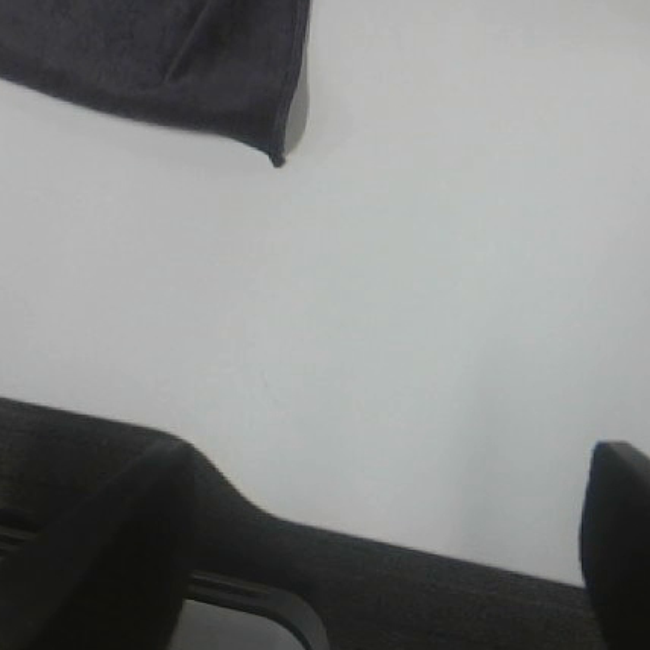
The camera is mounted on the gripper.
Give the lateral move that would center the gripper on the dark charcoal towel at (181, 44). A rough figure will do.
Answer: Left by 9 cm
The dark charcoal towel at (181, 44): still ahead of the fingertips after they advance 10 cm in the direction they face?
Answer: Yes
